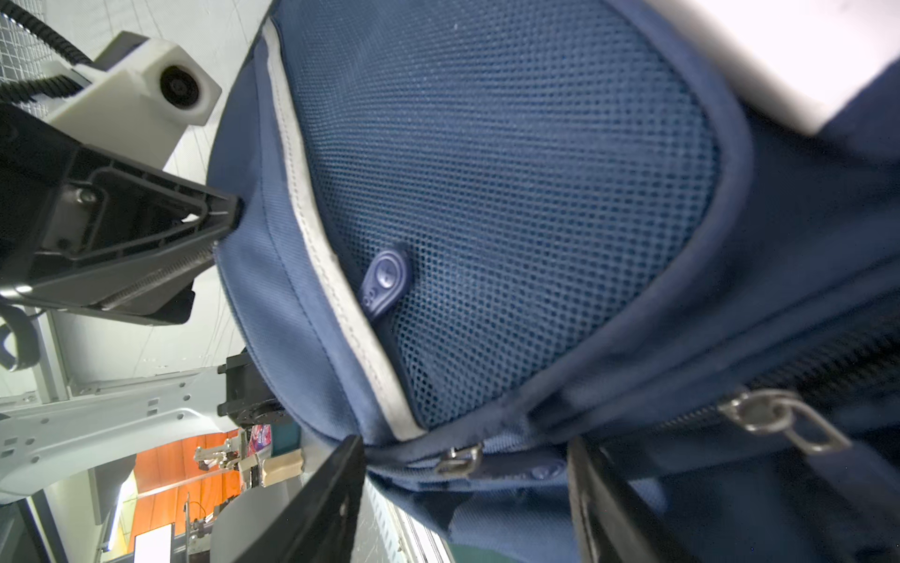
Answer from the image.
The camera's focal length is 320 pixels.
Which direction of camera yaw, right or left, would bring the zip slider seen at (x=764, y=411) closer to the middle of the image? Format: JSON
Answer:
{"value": "right"}
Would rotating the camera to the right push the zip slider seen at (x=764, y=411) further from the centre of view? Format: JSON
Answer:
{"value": "no"}
